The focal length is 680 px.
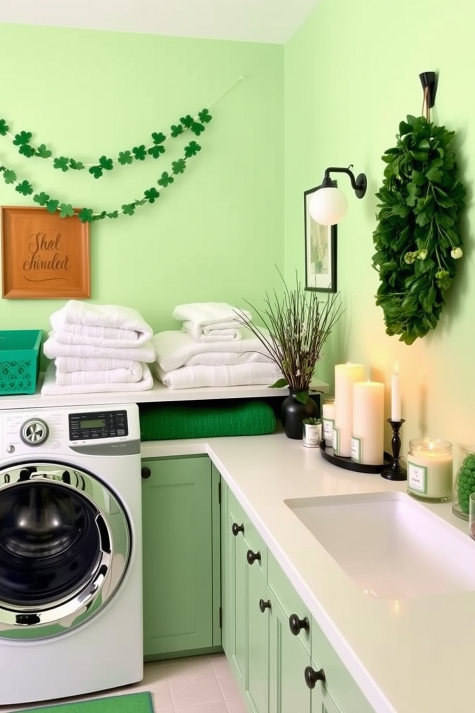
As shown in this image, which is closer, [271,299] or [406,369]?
[406,369]

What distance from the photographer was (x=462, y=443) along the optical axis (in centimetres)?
182

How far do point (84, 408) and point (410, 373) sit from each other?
1093mm

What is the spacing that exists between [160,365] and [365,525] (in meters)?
1.04

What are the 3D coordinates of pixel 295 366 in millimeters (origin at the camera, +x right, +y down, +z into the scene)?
(212, 36, 2461)

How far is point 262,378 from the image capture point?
2.62m

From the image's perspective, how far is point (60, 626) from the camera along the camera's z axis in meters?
2.29

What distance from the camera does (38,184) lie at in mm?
2945

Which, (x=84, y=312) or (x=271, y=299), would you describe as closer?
(x=84, y=312)

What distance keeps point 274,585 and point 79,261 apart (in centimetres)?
180

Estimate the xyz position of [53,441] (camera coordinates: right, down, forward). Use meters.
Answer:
(-0.61, 0.28, 2.25)

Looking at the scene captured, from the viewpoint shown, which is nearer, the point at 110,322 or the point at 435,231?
the point at 435,231

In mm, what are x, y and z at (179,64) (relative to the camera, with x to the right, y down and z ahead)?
(-261, -1310, 3035)

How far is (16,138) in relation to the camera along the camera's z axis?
2.89 meters

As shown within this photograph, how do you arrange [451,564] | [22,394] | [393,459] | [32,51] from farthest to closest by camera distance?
[32,51], [22,394], [393,459], [451,564]

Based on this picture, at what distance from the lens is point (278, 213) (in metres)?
3.21

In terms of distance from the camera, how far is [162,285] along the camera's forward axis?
311 centimetres

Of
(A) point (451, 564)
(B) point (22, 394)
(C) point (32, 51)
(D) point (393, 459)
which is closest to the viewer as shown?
(A) point (451, 564)

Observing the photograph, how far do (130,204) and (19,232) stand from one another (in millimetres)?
498

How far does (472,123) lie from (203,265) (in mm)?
1633

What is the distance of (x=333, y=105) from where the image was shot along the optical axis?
2592 mm

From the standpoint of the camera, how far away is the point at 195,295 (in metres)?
3.16

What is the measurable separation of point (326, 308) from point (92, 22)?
1.57 m
